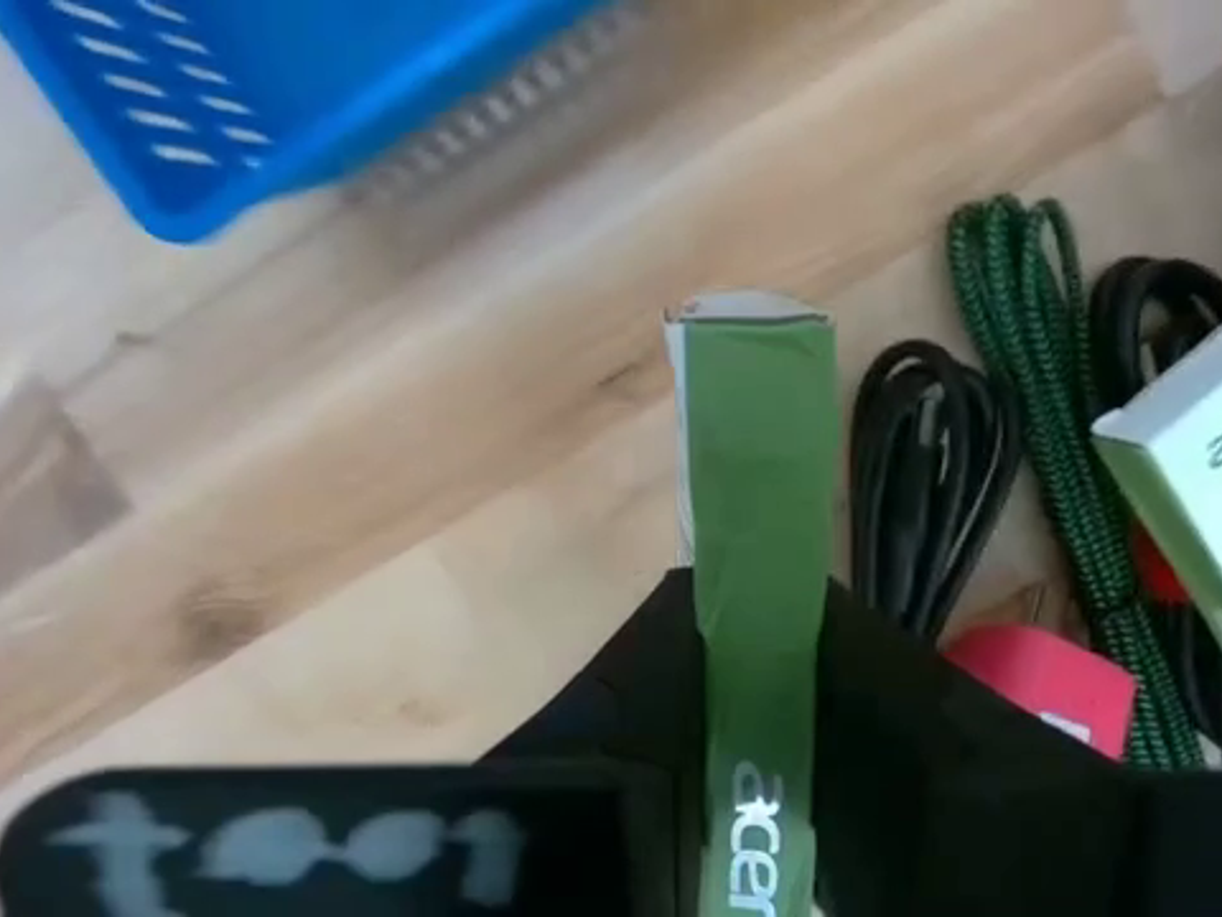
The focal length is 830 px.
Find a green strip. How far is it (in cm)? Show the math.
Location: (762, 370)
Opposite edges: (698, 620), (821, 616)
Size in the image = √((821 − 698)² + (620 − 616)²) = 123 px
Physical size ≈ 1.2 cm
Distance = focal length × physical size ÷ size in the image = 830 × 1.2 ÷ 123 = 8.1 cm
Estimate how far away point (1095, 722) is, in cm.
17.7
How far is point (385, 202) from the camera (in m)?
0.19
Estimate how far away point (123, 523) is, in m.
0.21
